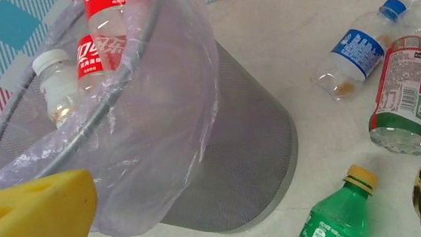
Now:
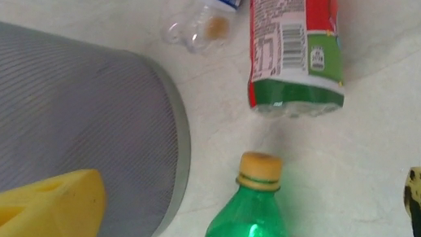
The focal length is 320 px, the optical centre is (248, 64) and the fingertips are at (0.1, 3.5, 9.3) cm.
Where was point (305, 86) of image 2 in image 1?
[413, 122]
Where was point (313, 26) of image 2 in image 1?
out of view
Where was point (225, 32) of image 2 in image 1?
[351, 93]
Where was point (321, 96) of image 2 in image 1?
out of view
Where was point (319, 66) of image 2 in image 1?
out of view
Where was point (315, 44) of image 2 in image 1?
out of view
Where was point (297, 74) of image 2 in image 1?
[409, 114]
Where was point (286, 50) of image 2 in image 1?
[404, 100]
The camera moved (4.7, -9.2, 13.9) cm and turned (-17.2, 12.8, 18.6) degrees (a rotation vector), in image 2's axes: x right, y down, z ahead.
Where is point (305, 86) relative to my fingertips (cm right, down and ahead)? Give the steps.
In image 1: (413, 122)
Lens distortion: small
Without the rotation = (413, 122) rotated by (17.2, -12.8, -18.6) degrees = (327, -15)
Disparity in y = -15 − 86 = -101 px
Pixels from centre = -15 − 64 = -79 px
Depth = (focal length × move down − pixels from centre × move ahead) / disparity = (320 × (-9.2) − (-79) × 13.9) / (-101) = (-2944 − (-1098.1)) / (-101) = -1845.9 / (-101) = 18.3 cm
Right of the camera = (x − centre x) × depth / focal length = (305 − 248) × 18.3 / 320 = 3.3 cm
Down from the camera = (y − centre y) × depth / focal length = (86 − 64) × 18.3 / 320 = 1.3 cm
From the fingertips = (right, down, depth) − fingertips = (3.3, 1.3, 18.3) − (0.1, 3.5, 9.3) = (3.2, -2.2, 9.0) cm
Would closing now pinch that exact spot? no
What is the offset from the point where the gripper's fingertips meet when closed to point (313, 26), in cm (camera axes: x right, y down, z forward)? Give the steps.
In image 1: out of view, so can't triangulate
Estimated depth ≈ 19.3 cm
Right of the camera = (x − centre x) × depth / focal length = (313 − 248) × 19.3 / 320 = 3.9 cm
Down from the camera = (y − centre y) × depth / focal length = (26 − 64) × 19.3 / 320 = -2.3 cm
From the fingertips = (right, down, depth) − fingertips = (3.9, -2.3, 19.3) − (0.1, 3.5, 9.3) = (3.8, -5.8, 10.0) cm
Would closing now pinch that exact spot? no
